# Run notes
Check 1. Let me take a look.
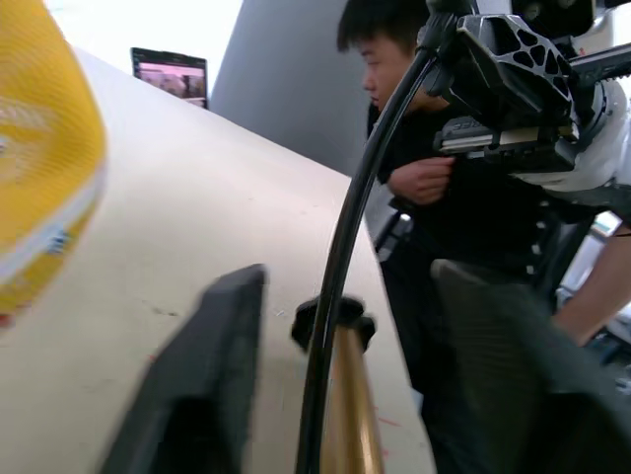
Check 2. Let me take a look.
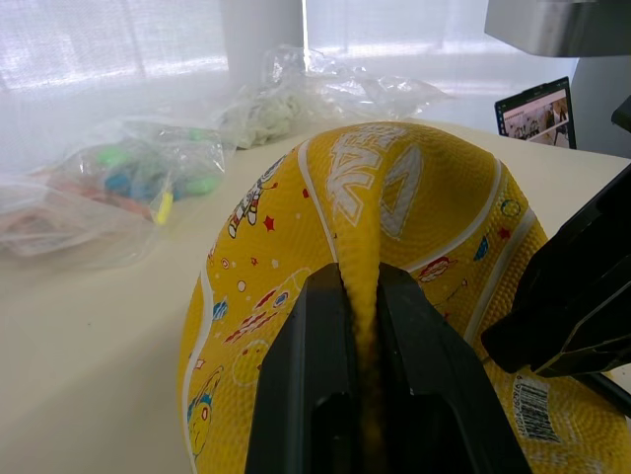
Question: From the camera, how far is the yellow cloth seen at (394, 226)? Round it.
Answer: roughly 11cm

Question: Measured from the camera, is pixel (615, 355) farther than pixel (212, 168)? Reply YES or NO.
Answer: NO

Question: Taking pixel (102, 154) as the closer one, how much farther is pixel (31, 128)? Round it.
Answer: roughly 11cm

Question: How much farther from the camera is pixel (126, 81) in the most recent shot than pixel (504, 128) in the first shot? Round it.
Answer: 44cm

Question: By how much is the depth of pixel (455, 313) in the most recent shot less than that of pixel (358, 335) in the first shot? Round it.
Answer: 3cm

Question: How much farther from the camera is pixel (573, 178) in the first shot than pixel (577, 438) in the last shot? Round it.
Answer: 11cm

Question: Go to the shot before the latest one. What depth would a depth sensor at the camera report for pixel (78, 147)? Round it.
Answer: roughly 11cm

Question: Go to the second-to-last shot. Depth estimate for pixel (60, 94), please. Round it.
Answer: roughly 12cm

